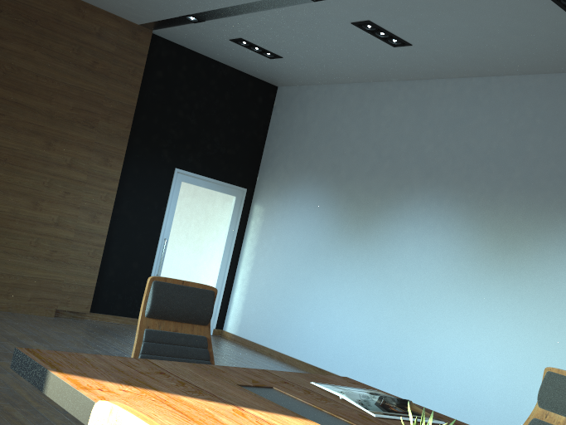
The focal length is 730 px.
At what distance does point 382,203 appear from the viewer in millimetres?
8739

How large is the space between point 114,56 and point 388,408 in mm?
7088

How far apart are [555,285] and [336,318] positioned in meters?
2.92

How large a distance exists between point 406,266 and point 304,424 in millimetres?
5866

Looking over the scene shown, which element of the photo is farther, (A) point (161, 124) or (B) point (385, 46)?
(A) point (161, 124)

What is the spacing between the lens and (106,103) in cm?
914

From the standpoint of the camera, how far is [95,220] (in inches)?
362

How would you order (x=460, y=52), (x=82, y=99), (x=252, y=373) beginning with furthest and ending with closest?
1. (x=82, y=99)
2. (x=460, y=52)
3. (x=252, y=373)

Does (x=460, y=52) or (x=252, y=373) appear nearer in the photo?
(x=252, y=373)

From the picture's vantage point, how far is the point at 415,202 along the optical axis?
8.35 metres

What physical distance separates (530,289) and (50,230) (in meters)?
5.50

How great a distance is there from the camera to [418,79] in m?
8.69

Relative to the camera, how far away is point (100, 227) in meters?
9.23

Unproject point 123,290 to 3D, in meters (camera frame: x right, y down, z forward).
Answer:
(-2.07, 1.02, 9.61)

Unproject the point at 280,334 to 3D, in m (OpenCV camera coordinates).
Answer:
(-0.03, 1.62, 9.64)

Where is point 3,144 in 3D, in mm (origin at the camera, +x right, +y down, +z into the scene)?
(-3122, -746, 8441)

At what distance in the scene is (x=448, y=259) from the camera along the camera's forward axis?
307 inches

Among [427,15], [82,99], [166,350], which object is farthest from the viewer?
[82,99]

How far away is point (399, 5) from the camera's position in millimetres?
6562

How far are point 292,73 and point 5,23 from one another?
351cm

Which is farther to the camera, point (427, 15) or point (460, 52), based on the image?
point (460, 52)

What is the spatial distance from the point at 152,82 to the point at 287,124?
1.99 metres

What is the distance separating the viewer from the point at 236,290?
1058 centimetres
